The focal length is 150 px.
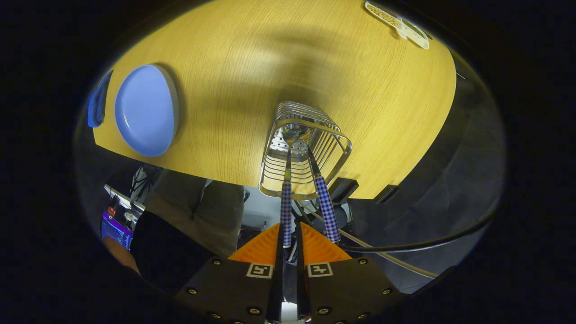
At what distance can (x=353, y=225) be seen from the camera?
41.67 inches

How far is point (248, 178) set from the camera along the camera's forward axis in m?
0.298

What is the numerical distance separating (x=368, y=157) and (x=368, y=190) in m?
0.133

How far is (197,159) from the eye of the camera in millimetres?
255

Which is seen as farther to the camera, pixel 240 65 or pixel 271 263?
pixel 240 65

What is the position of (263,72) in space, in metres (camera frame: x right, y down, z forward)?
(-0.038, -0.149, 0.159)

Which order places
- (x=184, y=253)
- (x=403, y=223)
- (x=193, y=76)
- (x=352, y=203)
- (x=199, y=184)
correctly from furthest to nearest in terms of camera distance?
1. (x=352, y=203)
2. (x=403, y=223)
3. (x=199, y=184)
4. (x=184, y=253)
5. (x=193, y=76)

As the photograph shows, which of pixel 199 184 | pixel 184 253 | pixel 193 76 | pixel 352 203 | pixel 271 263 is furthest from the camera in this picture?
pixel 352 203

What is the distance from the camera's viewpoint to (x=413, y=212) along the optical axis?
0.585 metres

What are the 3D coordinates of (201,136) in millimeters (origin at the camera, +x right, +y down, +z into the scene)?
(-159, -64, 221)

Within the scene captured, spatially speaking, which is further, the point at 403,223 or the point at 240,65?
the point at 403,223

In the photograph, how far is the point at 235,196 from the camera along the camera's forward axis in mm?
538

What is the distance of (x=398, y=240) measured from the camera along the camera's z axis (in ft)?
2.031

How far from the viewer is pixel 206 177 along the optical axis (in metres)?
0.288

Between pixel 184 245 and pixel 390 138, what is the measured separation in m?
0.538

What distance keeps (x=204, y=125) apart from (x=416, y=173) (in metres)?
0.938

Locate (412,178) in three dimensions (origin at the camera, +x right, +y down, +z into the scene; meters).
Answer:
(0.687, 0.069, 0.631)

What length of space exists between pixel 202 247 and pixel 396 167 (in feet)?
1.797

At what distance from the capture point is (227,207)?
46.8cm

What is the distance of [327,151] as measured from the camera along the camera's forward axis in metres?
0.258

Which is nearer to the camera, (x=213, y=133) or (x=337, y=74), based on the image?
(x=337, y=74)

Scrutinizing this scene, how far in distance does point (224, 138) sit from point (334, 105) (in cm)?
19.0

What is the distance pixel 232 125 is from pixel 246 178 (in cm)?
13.3
